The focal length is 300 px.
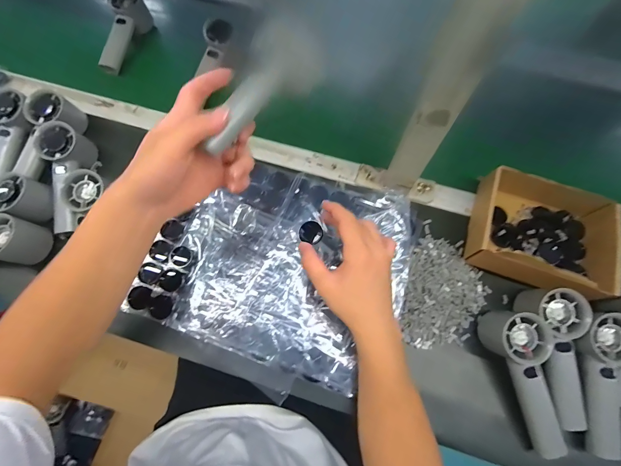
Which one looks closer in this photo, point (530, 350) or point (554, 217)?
point (530, 350)

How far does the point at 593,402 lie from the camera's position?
1.157ft

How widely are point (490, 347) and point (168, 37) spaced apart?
78.9 cm

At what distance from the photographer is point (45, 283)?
0.278m

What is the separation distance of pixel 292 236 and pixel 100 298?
0.229m

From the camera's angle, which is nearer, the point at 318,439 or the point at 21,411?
the point at 21,411

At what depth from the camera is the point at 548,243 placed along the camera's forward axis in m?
0.432

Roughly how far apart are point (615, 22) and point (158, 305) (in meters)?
1.087

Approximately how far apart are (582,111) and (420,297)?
748 mm

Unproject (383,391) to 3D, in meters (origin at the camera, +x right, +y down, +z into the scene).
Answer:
(0.080, 0.173, 0.333)

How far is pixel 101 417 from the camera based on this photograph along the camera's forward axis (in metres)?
0.807

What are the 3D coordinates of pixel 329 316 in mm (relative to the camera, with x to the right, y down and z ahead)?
(25, 108, 396)

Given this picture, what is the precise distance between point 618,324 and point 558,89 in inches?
28.07

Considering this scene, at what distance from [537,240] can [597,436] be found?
9.40 inches

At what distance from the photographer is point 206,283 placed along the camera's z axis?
15.89 inches

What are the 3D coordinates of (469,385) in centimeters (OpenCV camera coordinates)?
(20.2, 19.4, 38.7)

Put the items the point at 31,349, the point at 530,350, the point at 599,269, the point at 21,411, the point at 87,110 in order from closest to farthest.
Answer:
the point at 21,411 < the point at 31,349 < the point at 530,350 < the point at 599,269 < the point at 87,110

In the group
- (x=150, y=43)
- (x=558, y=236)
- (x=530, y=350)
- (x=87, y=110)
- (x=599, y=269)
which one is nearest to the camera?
(x=530, y=350)

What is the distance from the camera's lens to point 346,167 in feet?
1.595

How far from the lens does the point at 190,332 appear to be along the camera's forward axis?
39.5cm

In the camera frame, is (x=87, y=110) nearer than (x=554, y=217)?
No

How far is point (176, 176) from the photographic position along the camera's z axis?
0.876 feet

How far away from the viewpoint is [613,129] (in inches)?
27.65
